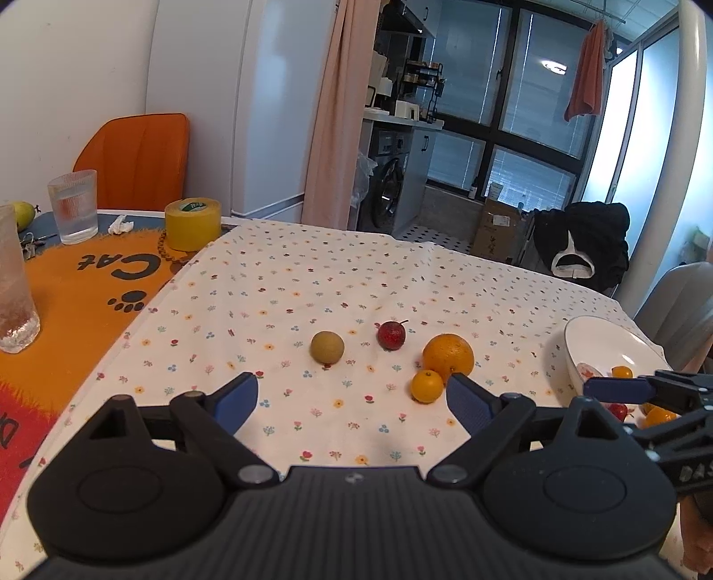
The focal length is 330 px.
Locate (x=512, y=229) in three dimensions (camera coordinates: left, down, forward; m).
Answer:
(-1.201, -0.518, 2.262)

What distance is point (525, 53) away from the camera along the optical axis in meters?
1.855

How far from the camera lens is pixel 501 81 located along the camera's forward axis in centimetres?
206.2

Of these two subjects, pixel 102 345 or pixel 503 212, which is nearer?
pixel 102 345

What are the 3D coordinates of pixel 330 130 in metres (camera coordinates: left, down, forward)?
(0.079, -0.594, 1.063)

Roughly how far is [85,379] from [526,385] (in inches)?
15.27

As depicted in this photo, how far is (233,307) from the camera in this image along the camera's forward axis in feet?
0.965

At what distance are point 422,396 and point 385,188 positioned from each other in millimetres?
1707

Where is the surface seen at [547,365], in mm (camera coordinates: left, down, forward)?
(-207, 71, 306)

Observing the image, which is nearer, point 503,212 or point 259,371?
point 259,371

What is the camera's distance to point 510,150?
2.318 metres

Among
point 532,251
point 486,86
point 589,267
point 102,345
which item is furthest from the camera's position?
point 486,86

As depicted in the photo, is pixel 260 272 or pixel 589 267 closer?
pixel 260 272

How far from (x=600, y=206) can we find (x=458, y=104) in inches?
72.60

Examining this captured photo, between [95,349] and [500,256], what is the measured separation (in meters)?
2.531

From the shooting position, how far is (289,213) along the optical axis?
1.129 m

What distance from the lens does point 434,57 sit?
7.386 ft

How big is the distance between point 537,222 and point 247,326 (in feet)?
3.914

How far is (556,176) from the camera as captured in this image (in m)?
2.228

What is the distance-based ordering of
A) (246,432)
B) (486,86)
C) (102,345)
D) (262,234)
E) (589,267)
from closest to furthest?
(246,432) → (102,345) → (262,234) → (589,267) → (486,86)

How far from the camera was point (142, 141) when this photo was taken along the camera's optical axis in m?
0.791

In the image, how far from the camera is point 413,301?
1.206 ft

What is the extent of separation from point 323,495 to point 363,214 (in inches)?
67.24
